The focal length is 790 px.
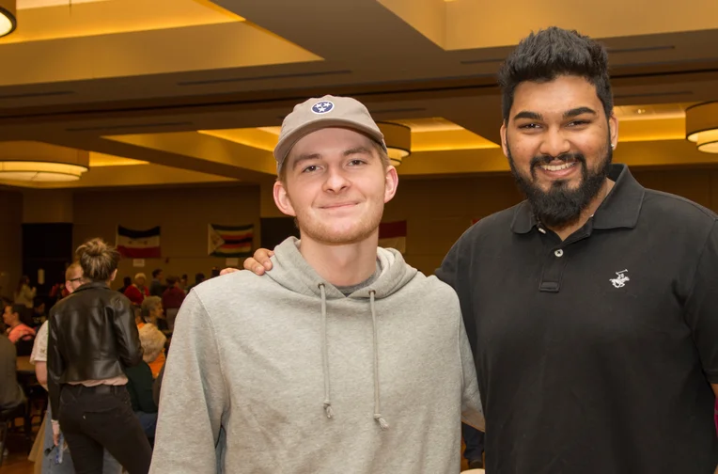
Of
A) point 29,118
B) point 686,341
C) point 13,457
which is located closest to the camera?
point 686,341

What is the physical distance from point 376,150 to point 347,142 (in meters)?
0.08

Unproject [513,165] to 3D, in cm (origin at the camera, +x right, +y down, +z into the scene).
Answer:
(36, -17, 184)

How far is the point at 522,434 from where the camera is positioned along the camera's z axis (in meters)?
1.74

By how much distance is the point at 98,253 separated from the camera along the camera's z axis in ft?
15.3

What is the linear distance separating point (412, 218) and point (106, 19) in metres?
9.83

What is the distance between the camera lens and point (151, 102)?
8617mm

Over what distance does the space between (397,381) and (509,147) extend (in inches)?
24.1

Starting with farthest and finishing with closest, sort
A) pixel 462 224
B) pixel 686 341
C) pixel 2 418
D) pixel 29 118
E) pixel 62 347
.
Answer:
pixel 462 224, pixel 29 118, pixel 2 418, pixel 62 347, pixel 686 341

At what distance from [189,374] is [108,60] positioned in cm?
652

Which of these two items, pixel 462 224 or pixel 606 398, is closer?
pixel 606 398

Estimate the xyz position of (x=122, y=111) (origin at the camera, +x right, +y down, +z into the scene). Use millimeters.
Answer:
(-2699, -1433, 8969)

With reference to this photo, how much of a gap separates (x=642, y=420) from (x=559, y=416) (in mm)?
169

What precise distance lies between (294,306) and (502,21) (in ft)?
17.4

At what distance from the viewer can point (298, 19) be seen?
219 inches

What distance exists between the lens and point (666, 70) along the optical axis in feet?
23.4

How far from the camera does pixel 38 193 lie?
1914cm

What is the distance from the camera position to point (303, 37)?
6055mm

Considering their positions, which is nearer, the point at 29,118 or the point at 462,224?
the point at 29,118

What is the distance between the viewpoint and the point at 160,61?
7.27 metres

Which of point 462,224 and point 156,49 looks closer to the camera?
point 156,49

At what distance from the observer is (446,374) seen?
174 cm

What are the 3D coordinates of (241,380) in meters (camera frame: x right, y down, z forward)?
(-0.23, 0.29, 1.57)
